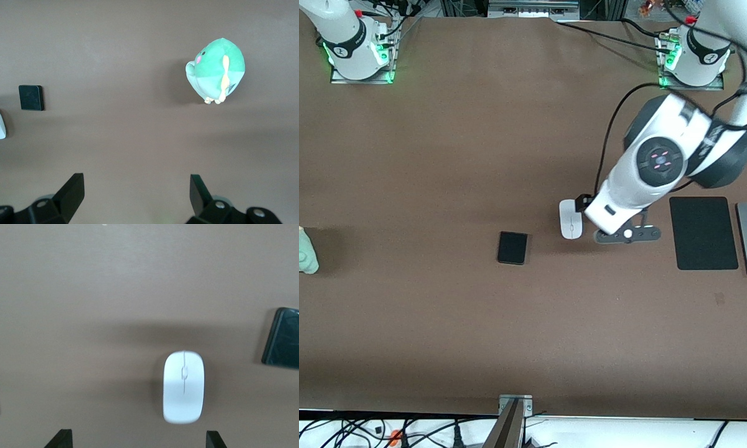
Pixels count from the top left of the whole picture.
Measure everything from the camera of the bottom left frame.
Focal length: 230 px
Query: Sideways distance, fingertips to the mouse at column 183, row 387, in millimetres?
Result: 53 mm right
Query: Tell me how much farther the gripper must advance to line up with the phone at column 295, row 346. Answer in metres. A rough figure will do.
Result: 0.16 m
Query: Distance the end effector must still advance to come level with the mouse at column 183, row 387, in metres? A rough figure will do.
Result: 0.17 m
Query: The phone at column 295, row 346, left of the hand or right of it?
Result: right
